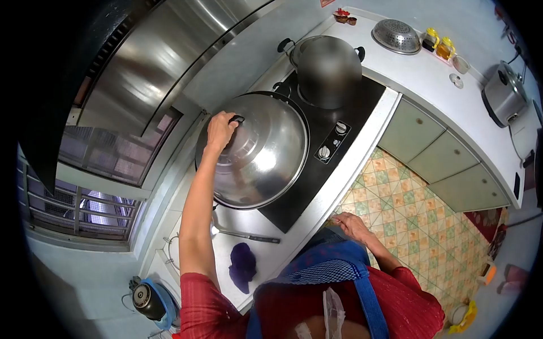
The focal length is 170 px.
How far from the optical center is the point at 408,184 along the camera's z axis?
1.132m

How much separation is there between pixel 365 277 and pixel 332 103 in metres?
0.734

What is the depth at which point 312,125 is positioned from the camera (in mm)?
827

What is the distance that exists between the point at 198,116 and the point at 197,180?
0.456 metres

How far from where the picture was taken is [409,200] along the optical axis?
110.9cm

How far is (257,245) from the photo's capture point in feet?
2.098

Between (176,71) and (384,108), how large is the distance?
842mm

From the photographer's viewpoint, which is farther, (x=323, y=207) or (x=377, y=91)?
(x=377, y=91)

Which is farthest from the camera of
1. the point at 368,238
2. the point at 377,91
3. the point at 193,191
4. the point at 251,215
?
the point at 377,91

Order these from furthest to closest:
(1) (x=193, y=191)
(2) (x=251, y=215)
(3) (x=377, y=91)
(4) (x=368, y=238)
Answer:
(3) (x=377, y=91)
(2) (x=251, y=215)
(4) (x=368, y=238)
(1) (x=193, y=191)

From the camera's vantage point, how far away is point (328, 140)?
65.3 cm

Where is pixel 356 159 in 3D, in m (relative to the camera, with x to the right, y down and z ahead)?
(0.270, -0.033, 0.608)

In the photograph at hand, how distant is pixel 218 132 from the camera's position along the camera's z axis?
0.376 metres

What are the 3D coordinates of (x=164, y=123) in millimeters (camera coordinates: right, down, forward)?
(-595, -223, 696)

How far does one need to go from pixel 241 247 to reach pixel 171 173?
1.508 ft

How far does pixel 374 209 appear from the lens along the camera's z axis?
1194 mm

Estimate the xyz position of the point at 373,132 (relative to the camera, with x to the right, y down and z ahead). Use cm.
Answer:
(35.4, -14.1, 61.4)

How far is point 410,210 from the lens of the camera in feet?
3.548

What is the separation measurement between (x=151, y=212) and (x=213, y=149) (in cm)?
65.0

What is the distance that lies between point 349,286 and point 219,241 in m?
0.625

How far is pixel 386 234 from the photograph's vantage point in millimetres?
1114

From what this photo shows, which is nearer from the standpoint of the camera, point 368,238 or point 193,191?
point 193,191
